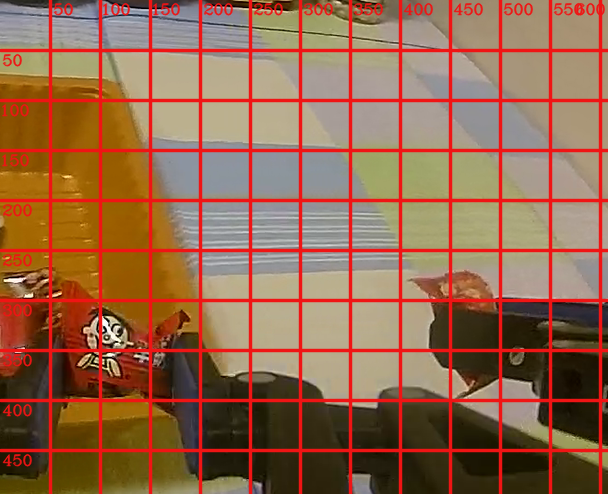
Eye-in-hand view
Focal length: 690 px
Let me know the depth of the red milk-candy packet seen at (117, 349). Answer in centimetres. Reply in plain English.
Around 14.5 cm.
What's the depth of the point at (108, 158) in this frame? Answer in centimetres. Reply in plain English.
It's roughly 42.6 cm from the lens.
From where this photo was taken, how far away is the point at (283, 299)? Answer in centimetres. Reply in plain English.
It's 44.3 cm away.
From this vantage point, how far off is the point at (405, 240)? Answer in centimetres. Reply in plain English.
Depth: 52.9 cm.
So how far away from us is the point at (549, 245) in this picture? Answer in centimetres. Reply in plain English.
I'd say 59.0 cm.
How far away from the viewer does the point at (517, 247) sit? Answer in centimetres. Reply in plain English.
57.1 cm.
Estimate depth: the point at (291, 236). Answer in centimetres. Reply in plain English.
Maybe 49.3 cm.
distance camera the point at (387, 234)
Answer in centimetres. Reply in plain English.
Looks like 53.0 cm.
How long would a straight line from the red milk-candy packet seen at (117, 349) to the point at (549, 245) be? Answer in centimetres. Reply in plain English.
They're about 51.6 cm apart.
